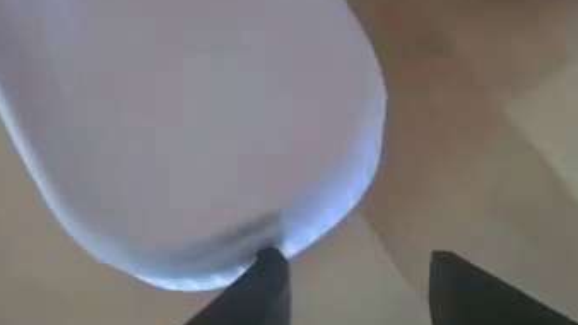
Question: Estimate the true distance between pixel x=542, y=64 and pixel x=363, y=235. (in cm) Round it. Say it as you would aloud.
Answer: seven centimetres

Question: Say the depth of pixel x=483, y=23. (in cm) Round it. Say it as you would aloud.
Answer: sixteen centimetres

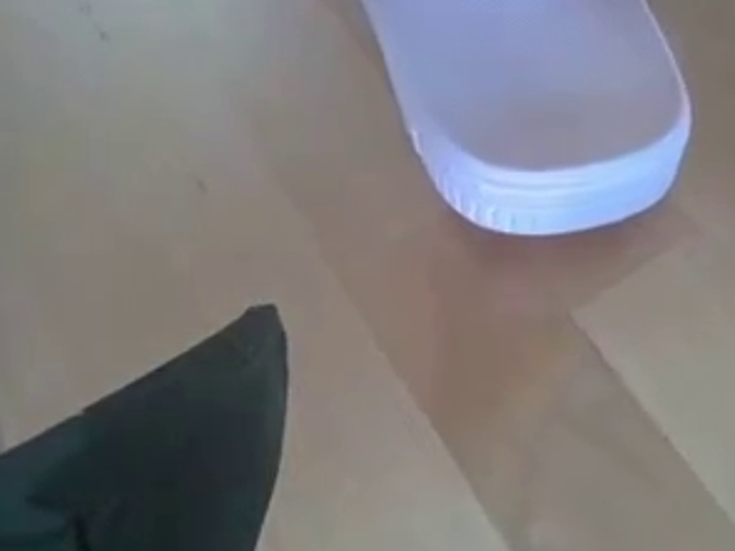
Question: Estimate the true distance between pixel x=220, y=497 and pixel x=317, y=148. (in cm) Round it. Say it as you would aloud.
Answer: nineteen centimetres

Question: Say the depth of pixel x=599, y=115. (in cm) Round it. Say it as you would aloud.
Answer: twenty-two centimetres

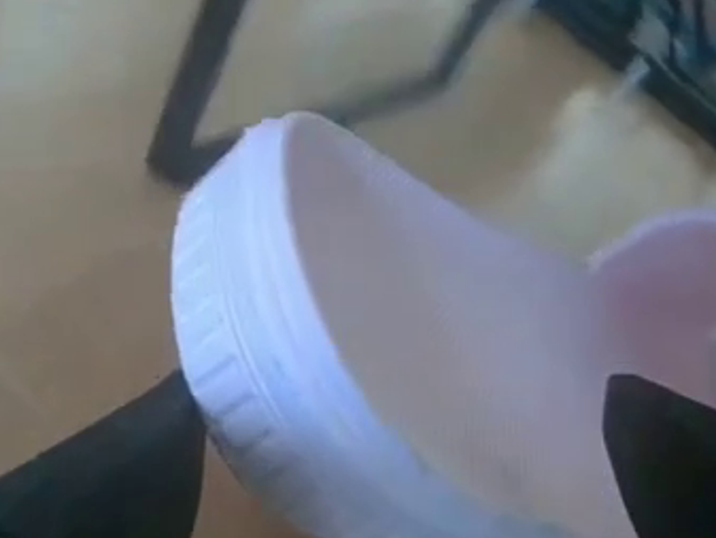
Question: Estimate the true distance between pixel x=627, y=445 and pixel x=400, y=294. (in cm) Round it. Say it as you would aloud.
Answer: four centimetres

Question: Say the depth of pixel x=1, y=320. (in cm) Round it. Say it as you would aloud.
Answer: thirteen centimetres

